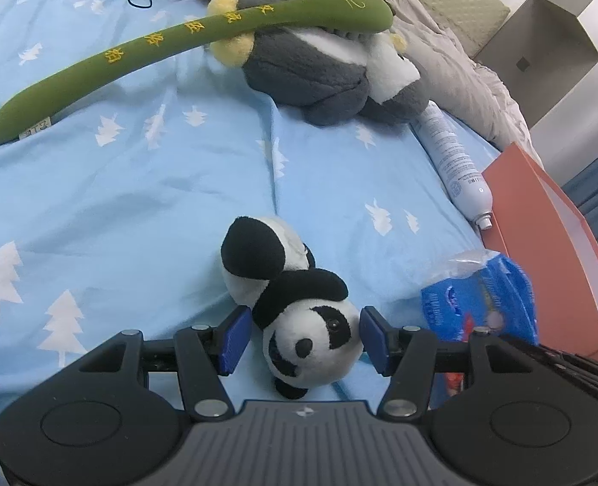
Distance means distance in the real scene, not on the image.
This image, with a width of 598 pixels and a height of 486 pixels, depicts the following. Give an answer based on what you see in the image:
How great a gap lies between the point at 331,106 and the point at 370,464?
1.116 ft

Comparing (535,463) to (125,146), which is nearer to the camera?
(535,463)

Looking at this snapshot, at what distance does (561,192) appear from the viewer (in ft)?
1.44

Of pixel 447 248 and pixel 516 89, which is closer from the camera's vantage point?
pixel 447 248

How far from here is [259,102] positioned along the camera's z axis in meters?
0.31

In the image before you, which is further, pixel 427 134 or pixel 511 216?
pixel 427 134

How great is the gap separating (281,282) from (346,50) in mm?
296

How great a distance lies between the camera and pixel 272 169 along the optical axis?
0.27 metres

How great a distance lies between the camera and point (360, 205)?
305mm

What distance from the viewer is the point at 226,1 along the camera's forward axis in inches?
11.33

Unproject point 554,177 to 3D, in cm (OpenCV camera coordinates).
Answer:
(191.1, -48.7, 179.6)

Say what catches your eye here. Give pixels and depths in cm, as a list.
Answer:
- small plush panda (295,311): 14.1 cm

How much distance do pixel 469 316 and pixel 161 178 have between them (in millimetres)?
233

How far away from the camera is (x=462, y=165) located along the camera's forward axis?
0.40 m

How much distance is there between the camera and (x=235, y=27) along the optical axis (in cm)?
23.6

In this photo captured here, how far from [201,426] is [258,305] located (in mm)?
94

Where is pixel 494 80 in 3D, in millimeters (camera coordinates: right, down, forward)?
(832, -696, 1049)

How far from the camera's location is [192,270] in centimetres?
18.7
